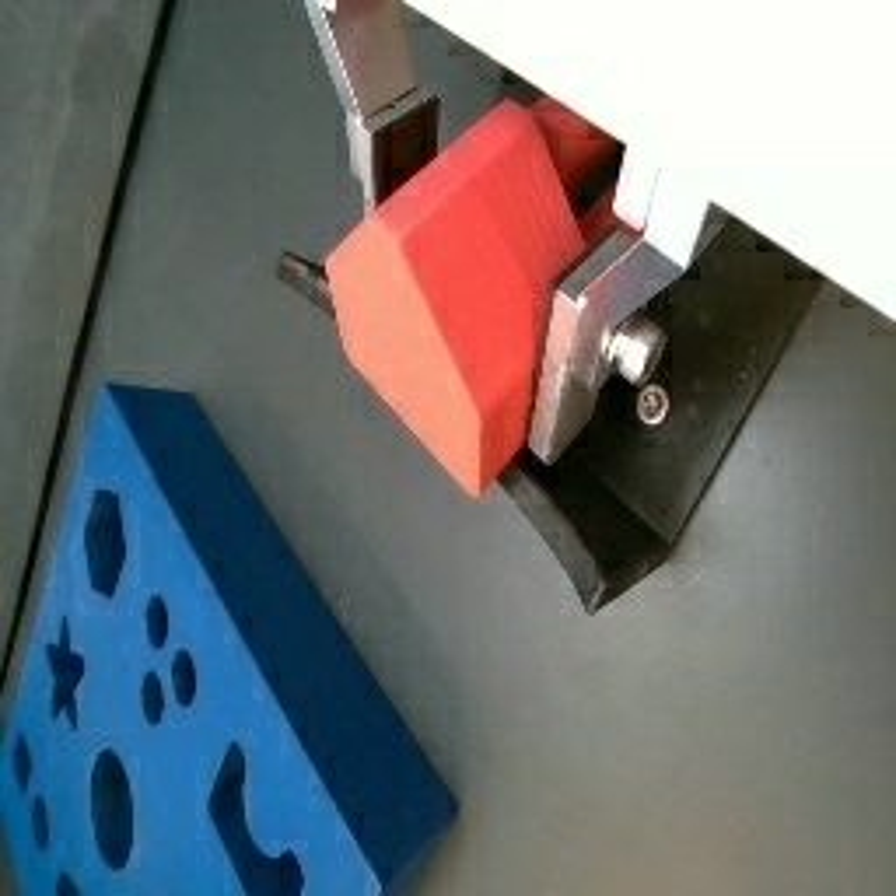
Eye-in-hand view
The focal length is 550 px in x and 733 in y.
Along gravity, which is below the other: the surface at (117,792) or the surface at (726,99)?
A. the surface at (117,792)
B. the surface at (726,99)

A

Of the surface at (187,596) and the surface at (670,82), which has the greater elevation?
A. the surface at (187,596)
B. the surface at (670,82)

B

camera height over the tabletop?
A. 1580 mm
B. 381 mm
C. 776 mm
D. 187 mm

D

